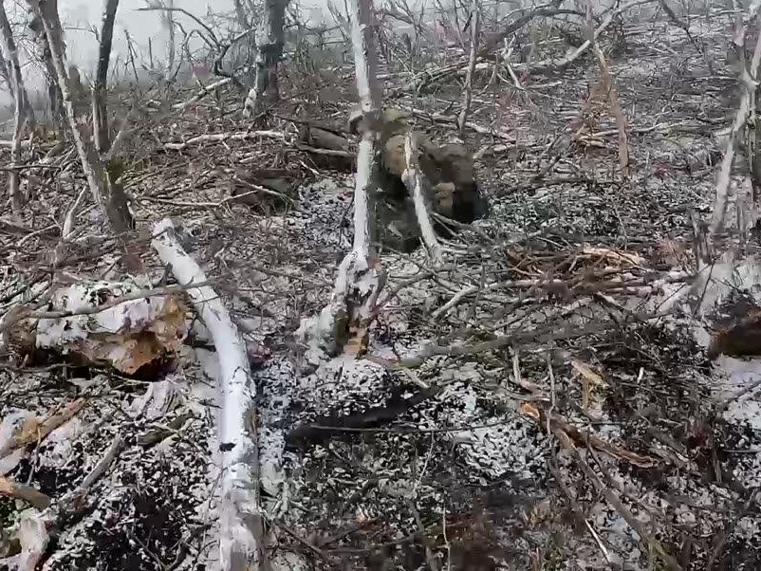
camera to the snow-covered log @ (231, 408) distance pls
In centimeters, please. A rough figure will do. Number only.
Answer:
312
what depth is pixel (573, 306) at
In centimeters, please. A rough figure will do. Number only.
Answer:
369
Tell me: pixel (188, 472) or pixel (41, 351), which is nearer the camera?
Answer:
pixel (188, 472)
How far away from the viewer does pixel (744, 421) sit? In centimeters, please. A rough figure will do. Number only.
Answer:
321
